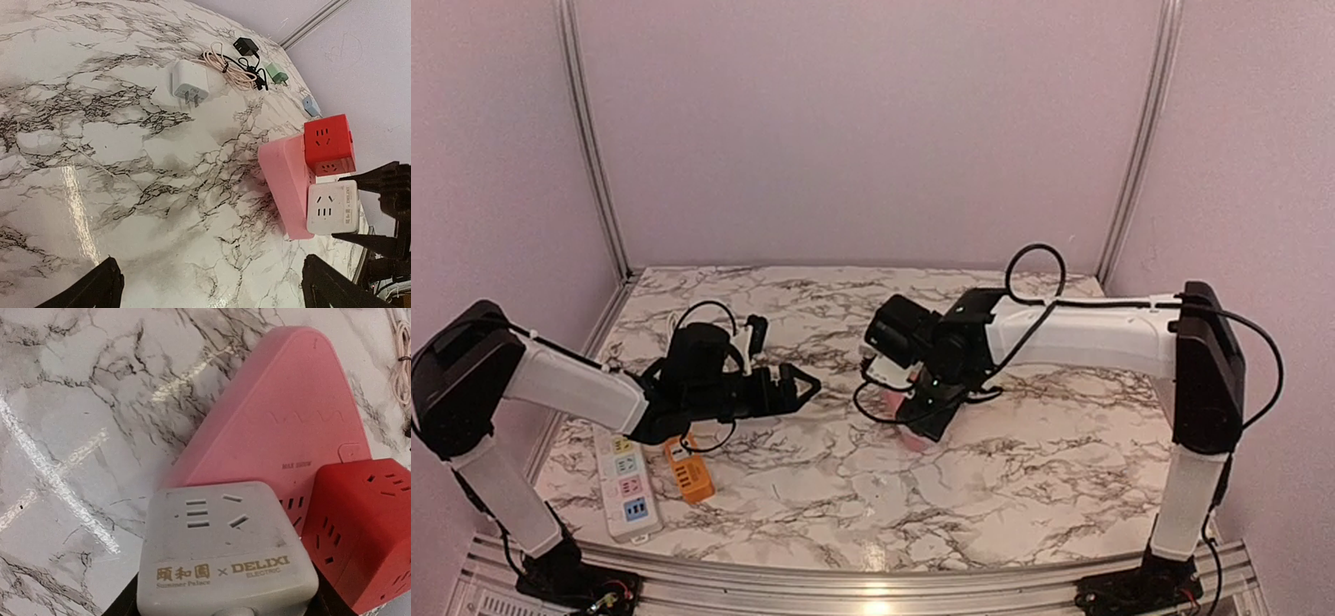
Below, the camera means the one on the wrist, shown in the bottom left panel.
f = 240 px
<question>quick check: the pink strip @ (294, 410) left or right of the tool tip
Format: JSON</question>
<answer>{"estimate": "right"}</answer>
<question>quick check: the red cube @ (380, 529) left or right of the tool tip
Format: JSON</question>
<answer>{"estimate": "right"}</answer>
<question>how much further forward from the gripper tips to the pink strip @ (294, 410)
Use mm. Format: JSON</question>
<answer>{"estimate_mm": 38}</answer>
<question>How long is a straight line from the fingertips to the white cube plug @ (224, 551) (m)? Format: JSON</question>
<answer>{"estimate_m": 0.034}</answer>
